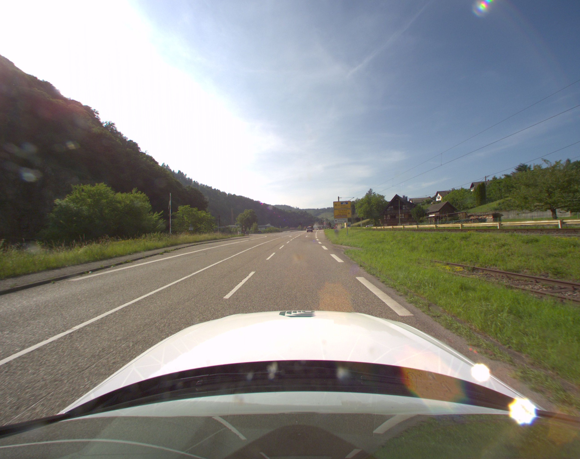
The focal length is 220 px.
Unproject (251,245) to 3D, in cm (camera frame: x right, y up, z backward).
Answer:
(-358, -141, -1836)

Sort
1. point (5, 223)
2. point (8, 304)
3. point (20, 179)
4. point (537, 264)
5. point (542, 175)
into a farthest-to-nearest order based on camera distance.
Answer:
point (20, 179) > point (5, 223) > point (542, 175) > point (537, 264) > point (8, 304)

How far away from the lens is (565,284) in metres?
5.38

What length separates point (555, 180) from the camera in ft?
69.8

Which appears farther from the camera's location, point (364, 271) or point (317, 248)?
point (317, 248)

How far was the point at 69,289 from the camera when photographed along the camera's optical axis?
5248 mm

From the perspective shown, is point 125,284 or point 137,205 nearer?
point 125,284

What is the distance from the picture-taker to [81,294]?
15.5ft

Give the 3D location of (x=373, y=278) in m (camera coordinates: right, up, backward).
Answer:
(2.25, -1.43, -6.19)

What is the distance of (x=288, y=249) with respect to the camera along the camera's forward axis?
14.8 metres

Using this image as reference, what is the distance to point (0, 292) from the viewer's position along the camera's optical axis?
496 cm

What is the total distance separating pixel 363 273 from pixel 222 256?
7.34 meters

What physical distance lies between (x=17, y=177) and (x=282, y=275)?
91777 millimetres

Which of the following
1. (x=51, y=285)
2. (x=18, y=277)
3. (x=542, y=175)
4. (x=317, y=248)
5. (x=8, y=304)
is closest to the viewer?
(x=8, y=304)

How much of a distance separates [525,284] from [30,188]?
317ft

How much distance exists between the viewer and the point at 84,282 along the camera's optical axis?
5.95 meters

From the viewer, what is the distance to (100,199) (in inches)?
924

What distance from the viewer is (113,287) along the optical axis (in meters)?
5.33

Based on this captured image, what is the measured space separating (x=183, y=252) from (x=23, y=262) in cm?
571

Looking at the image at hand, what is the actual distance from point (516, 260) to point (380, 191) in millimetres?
75523

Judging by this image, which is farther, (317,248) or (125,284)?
(317,248)

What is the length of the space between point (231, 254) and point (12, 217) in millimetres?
81666

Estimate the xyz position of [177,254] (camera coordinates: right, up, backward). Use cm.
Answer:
(-642, -145, -1196)
